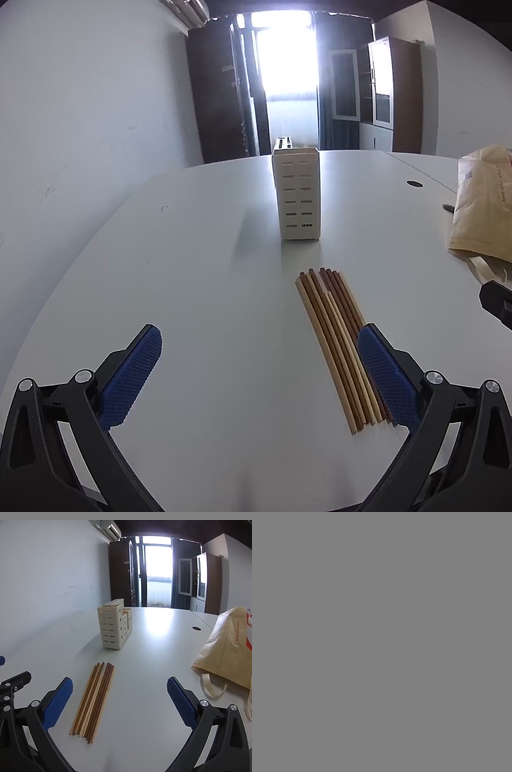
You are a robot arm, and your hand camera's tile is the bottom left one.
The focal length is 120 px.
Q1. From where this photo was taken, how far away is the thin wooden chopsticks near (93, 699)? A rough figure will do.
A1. 25 cm.

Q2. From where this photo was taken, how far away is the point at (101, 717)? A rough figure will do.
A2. 21 cm.

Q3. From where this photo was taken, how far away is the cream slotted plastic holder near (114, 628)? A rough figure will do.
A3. 41 cm.

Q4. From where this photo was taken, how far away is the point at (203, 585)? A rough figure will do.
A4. 178 cm.

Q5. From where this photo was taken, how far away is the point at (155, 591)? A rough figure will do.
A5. 311 cm.

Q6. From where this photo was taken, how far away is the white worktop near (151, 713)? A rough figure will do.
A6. 22 cm.

